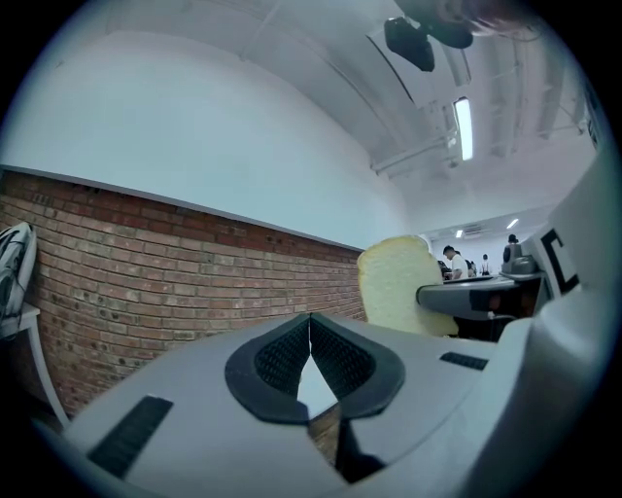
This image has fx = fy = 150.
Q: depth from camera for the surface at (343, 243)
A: 121 cm
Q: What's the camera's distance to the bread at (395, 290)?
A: 16 cm
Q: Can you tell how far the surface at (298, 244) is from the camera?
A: 107 cm
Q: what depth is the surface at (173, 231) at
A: 56 cm
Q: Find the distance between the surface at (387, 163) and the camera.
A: 191 cm
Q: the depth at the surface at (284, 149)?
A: 91 cm
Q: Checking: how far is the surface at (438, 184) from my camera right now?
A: 268 cm
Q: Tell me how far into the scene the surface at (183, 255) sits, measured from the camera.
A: 59 cm
